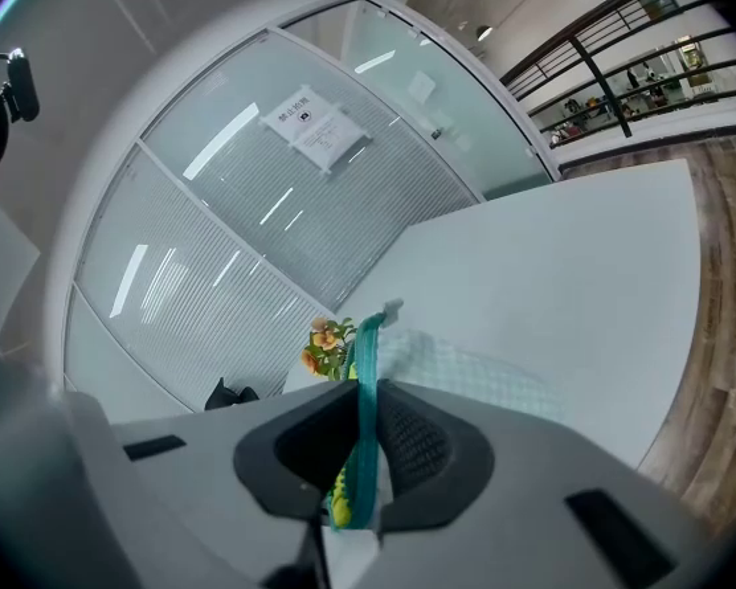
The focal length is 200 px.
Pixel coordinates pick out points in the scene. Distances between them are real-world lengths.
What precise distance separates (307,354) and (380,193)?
90.3 cm

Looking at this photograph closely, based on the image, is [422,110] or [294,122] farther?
[422,110]

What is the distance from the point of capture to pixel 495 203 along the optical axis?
43.0 centimetres

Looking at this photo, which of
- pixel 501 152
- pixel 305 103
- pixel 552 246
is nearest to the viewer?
pixel 552 246

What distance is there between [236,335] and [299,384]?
1.618 feet

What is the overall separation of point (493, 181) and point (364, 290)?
1883mm

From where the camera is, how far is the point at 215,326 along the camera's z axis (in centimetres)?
89.5

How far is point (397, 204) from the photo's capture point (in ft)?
3.267

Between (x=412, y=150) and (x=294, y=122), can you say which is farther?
(x=412, y=150)

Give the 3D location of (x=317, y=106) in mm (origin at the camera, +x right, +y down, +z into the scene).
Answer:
(-274, -995, 788)

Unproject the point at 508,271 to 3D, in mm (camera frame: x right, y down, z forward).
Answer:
(221, -33, 273)

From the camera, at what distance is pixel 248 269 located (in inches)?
35.08

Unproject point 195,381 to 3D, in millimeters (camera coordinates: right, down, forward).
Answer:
(-1011, 530, 915)

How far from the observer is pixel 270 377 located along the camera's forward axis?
99.5cm

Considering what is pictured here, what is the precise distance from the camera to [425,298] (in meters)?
0.430

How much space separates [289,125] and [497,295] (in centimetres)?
117.8

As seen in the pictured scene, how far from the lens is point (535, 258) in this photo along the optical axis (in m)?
0.241

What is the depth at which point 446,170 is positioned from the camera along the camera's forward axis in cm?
101.6

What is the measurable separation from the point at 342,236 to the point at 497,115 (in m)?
1.693

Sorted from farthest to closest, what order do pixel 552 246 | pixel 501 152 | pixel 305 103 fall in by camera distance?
pixel 501 152 > pixel 305 103 > pixel 552 246

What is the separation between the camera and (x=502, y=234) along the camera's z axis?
1.113ft

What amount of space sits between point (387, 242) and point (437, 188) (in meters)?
0.454

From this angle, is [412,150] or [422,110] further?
[422,110]
